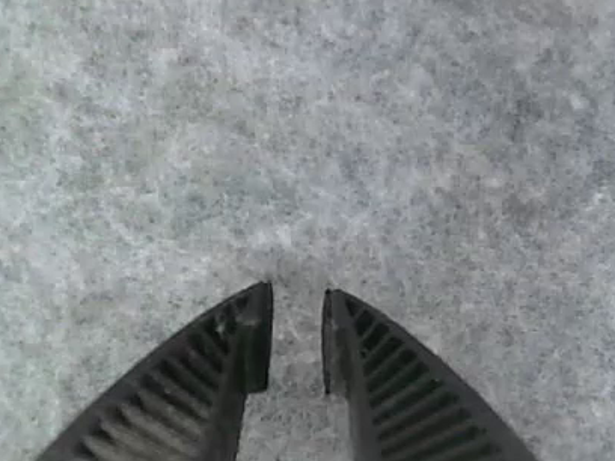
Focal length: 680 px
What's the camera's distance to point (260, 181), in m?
0.132 m
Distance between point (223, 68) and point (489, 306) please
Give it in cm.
7.1 cm
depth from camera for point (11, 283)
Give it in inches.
5.0 in
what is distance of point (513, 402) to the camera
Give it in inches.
5.4 in
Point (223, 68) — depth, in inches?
5.2 in
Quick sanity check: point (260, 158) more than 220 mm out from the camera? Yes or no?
No
